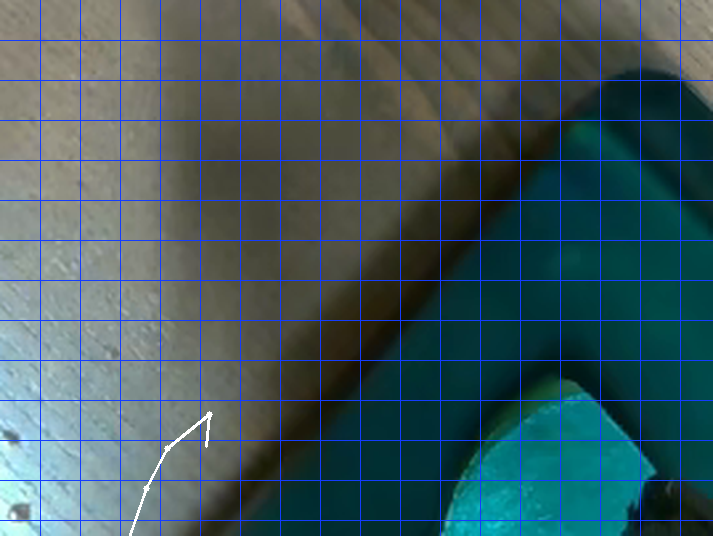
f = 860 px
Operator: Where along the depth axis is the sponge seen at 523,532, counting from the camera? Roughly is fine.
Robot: Its depth is about 26 cm.
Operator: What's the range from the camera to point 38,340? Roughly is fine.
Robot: It's roughly 25 cm from the lens.
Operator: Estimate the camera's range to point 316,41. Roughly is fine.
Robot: About 28 cm.
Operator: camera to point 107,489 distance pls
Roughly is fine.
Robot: Maybe 26 cm.
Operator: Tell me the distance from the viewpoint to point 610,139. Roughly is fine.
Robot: That's 30 cm.
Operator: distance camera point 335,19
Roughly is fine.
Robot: It's 28 cm away.
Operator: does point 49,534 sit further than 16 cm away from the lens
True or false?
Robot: true
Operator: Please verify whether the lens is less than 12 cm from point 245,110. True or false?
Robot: false
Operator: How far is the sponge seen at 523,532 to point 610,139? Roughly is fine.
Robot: It's about 13 cm.
